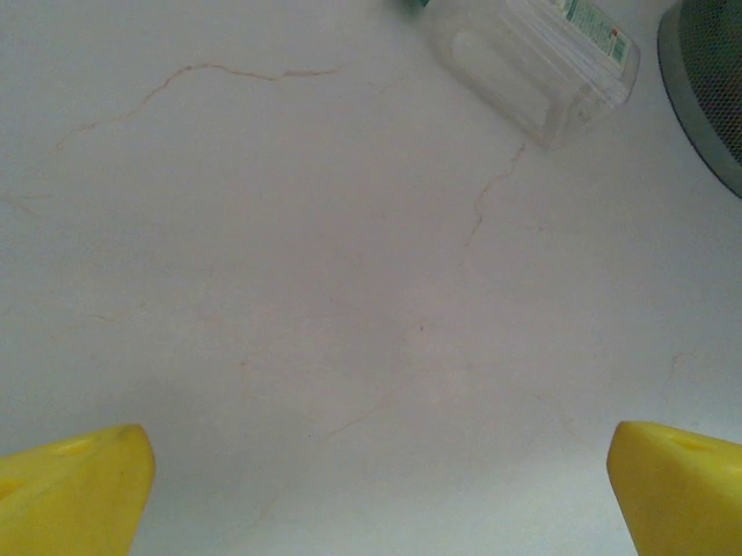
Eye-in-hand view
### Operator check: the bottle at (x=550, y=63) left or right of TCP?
Right

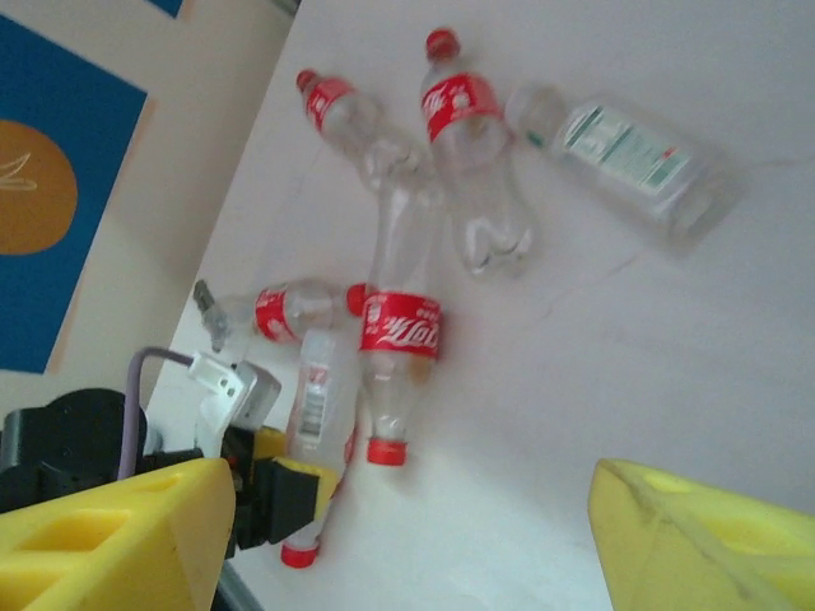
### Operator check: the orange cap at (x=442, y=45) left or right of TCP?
Right

